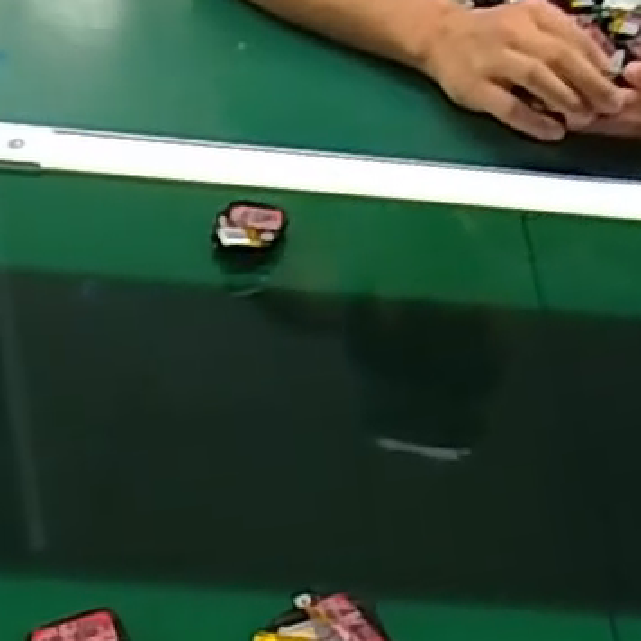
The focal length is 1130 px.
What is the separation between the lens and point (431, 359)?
1.274m

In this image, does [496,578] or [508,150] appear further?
[496,578]

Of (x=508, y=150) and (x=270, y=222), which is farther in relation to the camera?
(x=508, y=150)

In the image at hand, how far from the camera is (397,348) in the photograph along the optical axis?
125.3cm

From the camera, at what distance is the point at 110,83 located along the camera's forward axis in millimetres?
1756

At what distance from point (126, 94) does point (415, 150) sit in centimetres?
106.2

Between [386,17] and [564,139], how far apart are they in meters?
0.159

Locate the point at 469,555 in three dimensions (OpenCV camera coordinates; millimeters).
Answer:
(168, 266, 1260)

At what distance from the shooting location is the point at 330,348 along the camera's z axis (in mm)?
1182

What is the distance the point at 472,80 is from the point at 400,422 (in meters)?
0.594

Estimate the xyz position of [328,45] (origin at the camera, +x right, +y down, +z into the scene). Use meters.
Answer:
(0.006, -0.202, 0.850)

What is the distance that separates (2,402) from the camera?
0.828 meters

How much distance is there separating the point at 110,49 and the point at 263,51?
3.198 feet

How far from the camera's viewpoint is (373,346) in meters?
1.241

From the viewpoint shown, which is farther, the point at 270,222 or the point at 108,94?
the point at 108,94

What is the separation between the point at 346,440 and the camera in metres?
1.208

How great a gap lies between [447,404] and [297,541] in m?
0.239

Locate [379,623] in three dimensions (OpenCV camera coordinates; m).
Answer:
(0.023, 0.121, 0.445)

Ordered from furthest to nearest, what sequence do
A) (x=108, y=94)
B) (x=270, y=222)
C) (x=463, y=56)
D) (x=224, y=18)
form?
(x=108, y=94) → (x=224, y=18) → (x=463, y=56) → (x=270, y=222)

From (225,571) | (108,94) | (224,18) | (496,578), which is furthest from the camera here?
(108,94)

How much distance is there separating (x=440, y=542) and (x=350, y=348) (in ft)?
0.795

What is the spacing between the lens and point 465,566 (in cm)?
125.9

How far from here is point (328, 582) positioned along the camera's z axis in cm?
119.9
